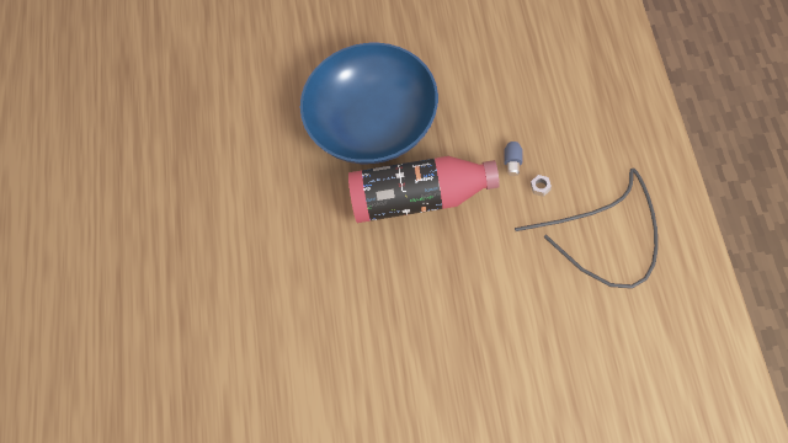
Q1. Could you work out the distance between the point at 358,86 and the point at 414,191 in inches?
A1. 7.1

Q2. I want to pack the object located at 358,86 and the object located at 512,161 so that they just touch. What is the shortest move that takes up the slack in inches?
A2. 3.3

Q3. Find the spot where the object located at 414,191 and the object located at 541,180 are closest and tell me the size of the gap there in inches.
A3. 1.4

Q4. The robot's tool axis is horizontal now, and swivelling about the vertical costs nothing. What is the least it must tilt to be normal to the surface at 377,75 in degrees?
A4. 57

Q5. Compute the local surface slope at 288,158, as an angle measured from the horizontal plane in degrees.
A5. 0

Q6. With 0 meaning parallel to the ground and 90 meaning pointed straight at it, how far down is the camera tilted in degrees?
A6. 66

